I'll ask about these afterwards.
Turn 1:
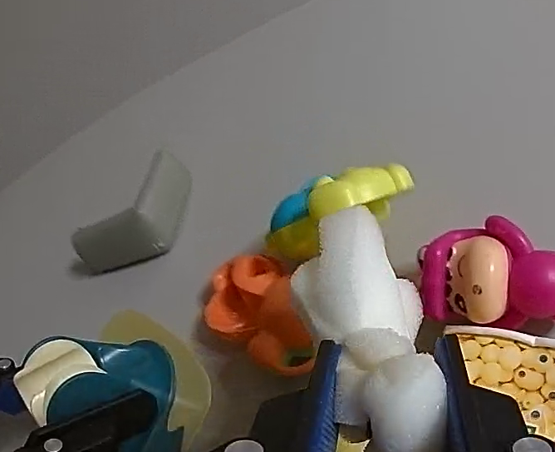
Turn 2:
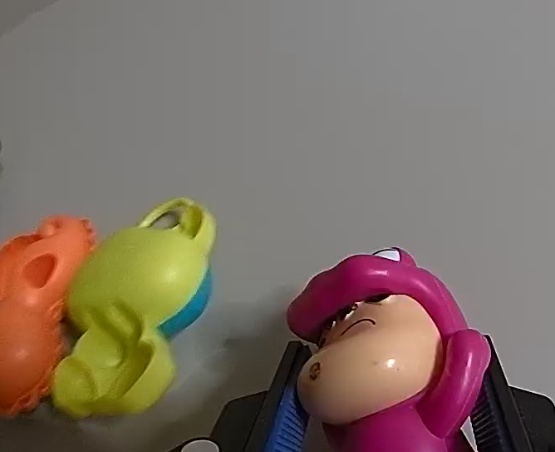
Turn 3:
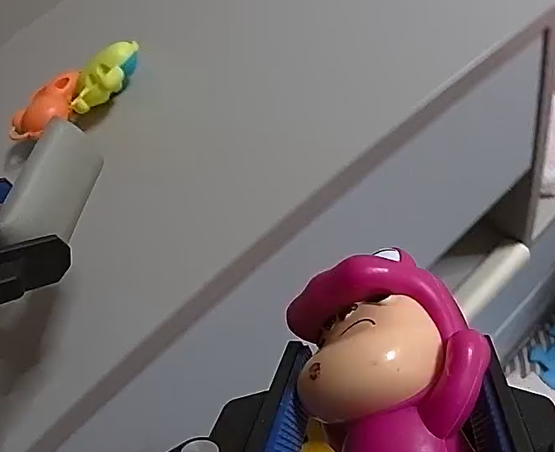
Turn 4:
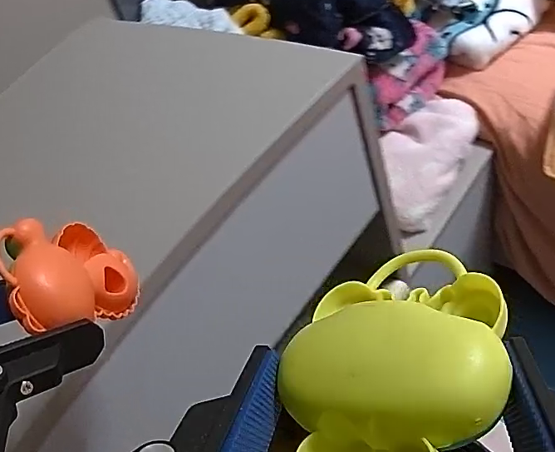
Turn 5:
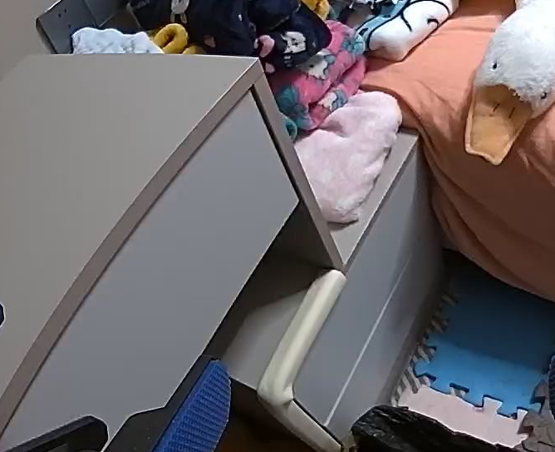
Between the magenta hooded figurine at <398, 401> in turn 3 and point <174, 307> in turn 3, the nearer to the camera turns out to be the magenta hooded figurine at <398, 401> in turn 3.
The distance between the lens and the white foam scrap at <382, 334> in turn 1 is 11.6 cm.
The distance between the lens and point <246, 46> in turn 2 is 23.4 cm.
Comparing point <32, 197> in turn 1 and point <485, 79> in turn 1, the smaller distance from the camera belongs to point <485, 79> in turn 1.
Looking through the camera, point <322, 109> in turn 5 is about 75.6 cm away.
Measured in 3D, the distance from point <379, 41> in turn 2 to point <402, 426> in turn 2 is 17.5 cm.
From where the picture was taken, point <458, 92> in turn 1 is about 28.5 cm away.
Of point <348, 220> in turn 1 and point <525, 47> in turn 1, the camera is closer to point <348, 220> in turn 1.
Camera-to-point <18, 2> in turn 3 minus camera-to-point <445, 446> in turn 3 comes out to 43.6 cm.
